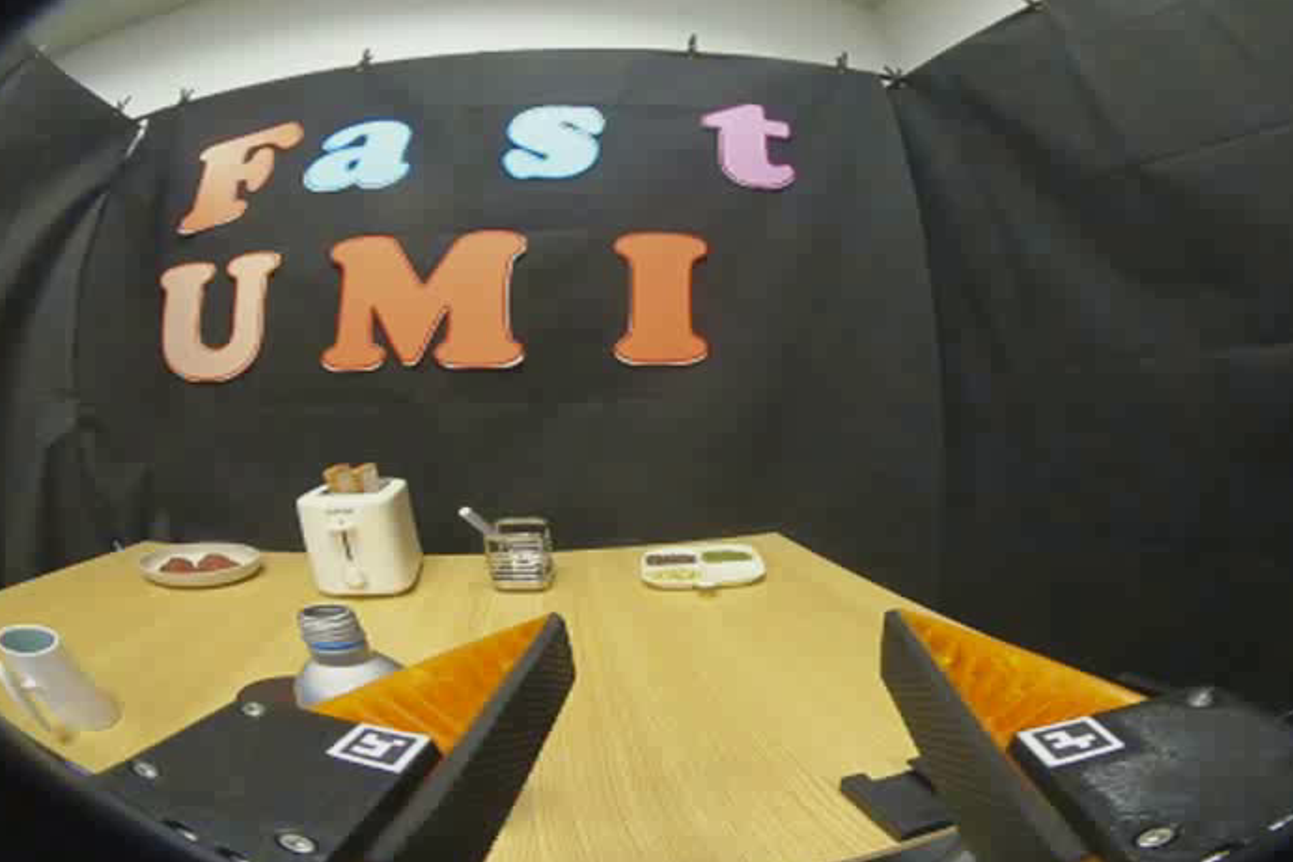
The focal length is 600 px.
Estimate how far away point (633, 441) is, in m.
1.045
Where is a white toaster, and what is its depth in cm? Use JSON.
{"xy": [357, 534], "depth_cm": 69.0}
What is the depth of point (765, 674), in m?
0.524
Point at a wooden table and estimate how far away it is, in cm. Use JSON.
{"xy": [693, 734], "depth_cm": 40.6}
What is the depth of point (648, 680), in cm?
51.3
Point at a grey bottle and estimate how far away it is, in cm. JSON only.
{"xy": [334, 653], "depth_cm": 22.6}
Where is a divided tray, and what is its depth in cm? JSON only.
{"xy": [704, 570], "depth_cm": 86.0}
